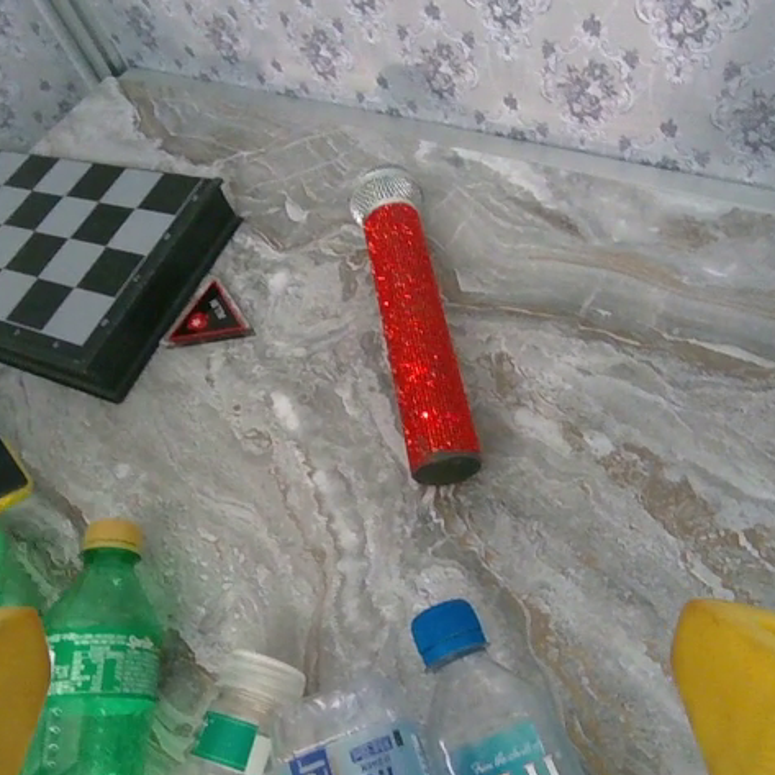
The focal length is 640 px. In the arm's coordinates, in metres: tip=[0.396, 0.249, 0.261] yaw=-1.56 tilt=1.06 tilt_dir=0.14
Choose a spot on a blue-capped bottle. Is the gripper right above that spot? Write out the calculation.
Blue-capped bottle: at (495, 733)
Where the gripper would land: (475, 752)
Offset right in the image: about 0.008 m
Offset up in the image: about 0.006 m
Image right, in the arm's axes = (cos(yaw), sin(yaw)) = (cos(-1.56), sin(-1.56)) = (0.011, -1.000)
Image up, in the arm's axes = (-sin(yaw), cos(yaw)) = (1.000, 0.011)
Move = offset right * image right + offset up * image up = 0.008 * (0.011, -1.000) + 0.006 * (1.000, 0.011) = (0.006, -0.008) m
Goal = tip + move = (0.396, 0.249) + (0.006, -0.008) = (0.402, 0.241) m
Length of the move = sqrt(0.006^2 + (-0.008)^2) = 0.010 m
Lined up (within 0.02 m)? 0.010 < 0.02, so yes
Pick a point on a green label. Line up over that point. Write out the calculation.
Green label: at (92, 662)
Where the gripper would land: (475, 752)
Offset right in the image: about -0.170 m
Offset up in the image: about 0.042 m
Image right, in the arm's axes = (cos(yaw), sin(yaw)) = (cos(-1.56), sin(-1.56)) = (0.011, -1.000)
Image up, in the arm's axes = (-sin(yaw), cos(yaw)) = (1.000, 0.011)
Move = offset right * image right + offset up * image up = -0.170 * (0.011, -1.000) + 0.042 * (1.000, 0.011) = (0.040, 0.170) m
Goal = tip + move = (0.396, 0.249) + (0.040, 0.170) = (0.436, 0.419) m
Length of the move = sqrt(0.040^2 + 0.170^2) = 0.175 m
Lined up before moving (within 0.02 m)? 0.175 >= 0.02, so no
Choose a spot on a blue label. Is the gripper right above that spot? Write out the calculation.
Blue label: at (379, 754)
Where the gripper would land: (475, 752)
Offset right in the image: about -0.037 m
Offset up in the image: about 0.000 m
Image right, in the arm's axes = (cos(yaw), sin(yaw)) = (cos(-1.56), sin(-1.56)) = (0.011, -1.000)
Image up, in the arm's axes = (-sin(yaw), cos(yaw)) = (1.000, 0.011)
Move = offset right * image right + offset up * image up = -0.037 * (0.011, -1.000) + 0.000 * (1.000, 0.011) = (0.000, 0.037) m
Goal = tip + move = (0.396, 0.249) + (0.000, 0.037) = (0.396, 0.286) m
Length of the move = sqrt(0.000^2 + 0.037^2) = 0.037 m
Lined up (within 0.02 m)? 0.037 >= 0.02, so no
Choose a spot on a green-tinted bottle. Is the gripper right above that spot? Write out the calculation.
Green-tinted bottle: at (102, 626)
Where the gripper would land: (475, 752)
Offset right in the image: about -0.169 m
Offset up in the image: about 0.058 m
Image right, in the arm's axes = (cos(yaw), sin(yaw)) = (cos(-1.56), sin(-1.56)) = (0.011, -1.000)
Image up, in the arm's axes = (-sin(yaw), cos(yaw)) = (1.000, 0.011)
Move = offset right * image right + offset up * image up = -0.169 * (0.011, -1.000) + 0.058 * (1.000, 0.011) = (0.056, 0.170) m
Goal = tip + move = (0.396, 0.249) + (0.056, 0.170) = (0.452, 0.419) m
Length of the move = sqrt(0.056^2 + 0.170^2) = 0.179 m
Lined up (within 0.02 m)? 0.179 >= 0.02, so no
